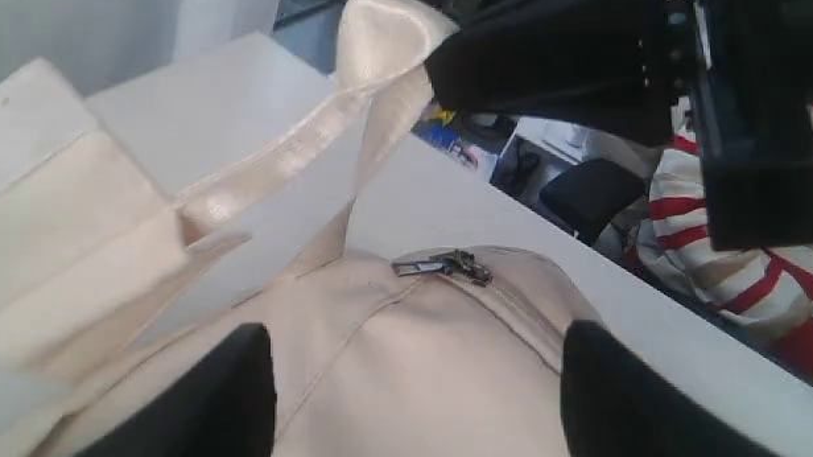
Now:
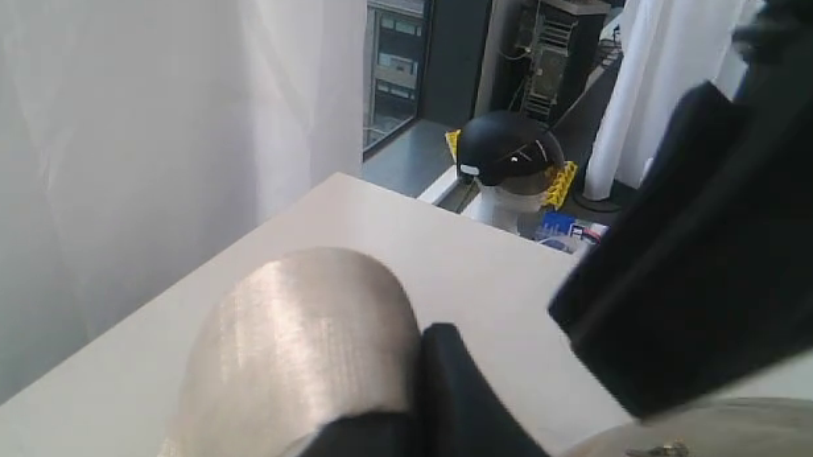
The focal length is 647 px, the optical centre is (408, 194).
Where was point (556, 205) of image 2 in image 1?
[444, 121]
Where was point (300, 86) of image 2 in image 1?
out of view
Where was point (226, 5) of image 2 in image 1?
out of view
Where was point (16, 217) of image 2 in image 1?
out of view
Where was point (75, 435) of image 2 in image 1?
out of view
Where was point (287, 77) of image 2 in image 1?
out of view
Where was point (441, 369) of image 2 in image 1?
on the gripper
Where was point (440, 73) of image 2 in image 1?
out of view
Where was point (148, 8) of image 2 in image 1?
out of view
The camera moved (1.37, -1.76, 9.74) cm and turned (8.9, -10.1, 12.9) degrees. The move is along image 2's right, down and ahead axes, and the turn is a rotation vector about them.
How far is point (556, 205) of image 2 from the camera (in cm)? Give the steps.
Match in image 1: (444, 121)
Lens distortion: small
With the camera's turn undone = (444, 121) rotated by (-8.9, 10.1, -12.9) degrees = (553, 201)
Disparity in y = 201 - 205 = -4 px, too small to triangulate
Depth by eye ≈ 351.2 cm
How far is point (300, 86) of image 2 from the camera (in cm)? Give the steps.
Match in image 1: out of view, so can't triangulate
Depth by eye ≈ 75.8 cm
